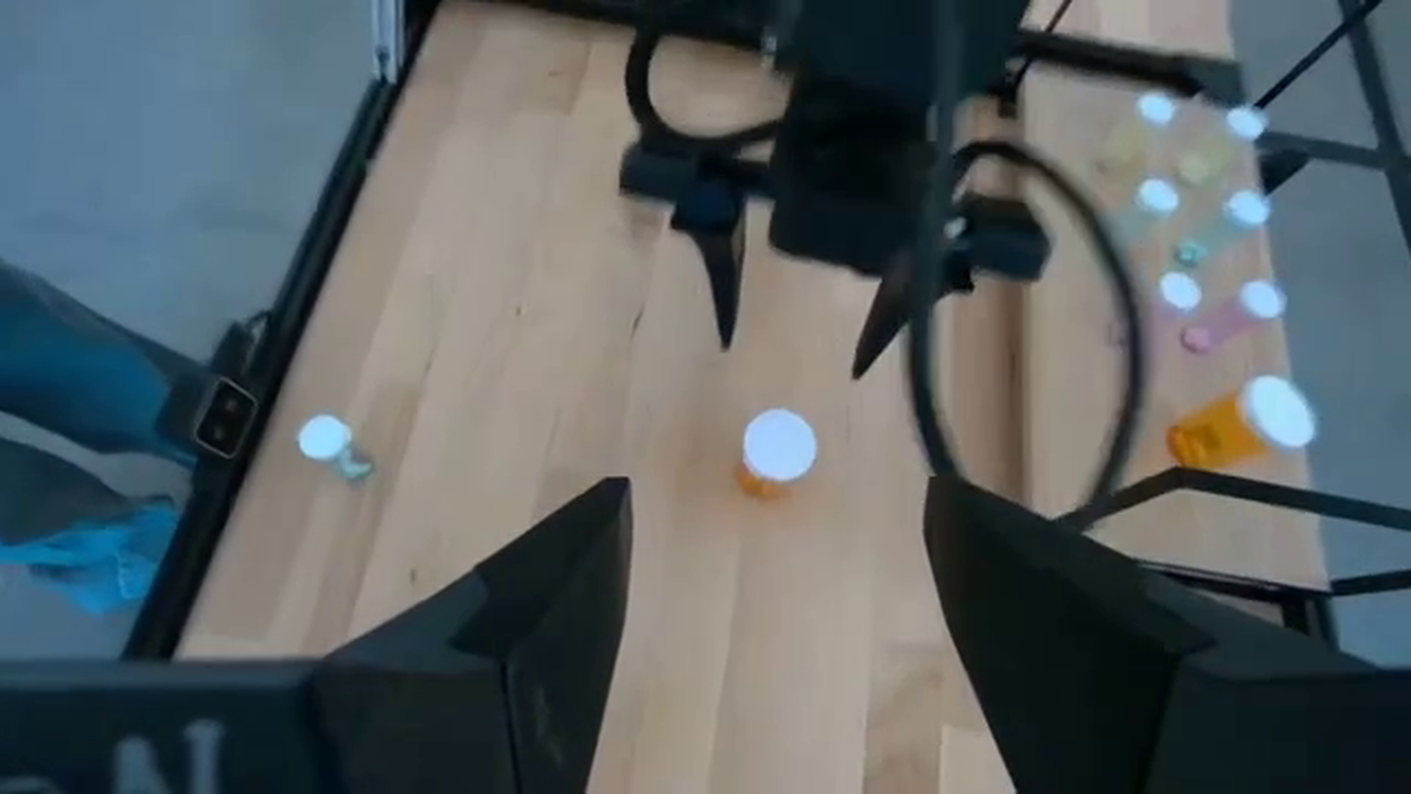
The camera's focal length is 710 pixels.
The estimated width of the white cap at pixel column 781, row 442 is 1.8 in.
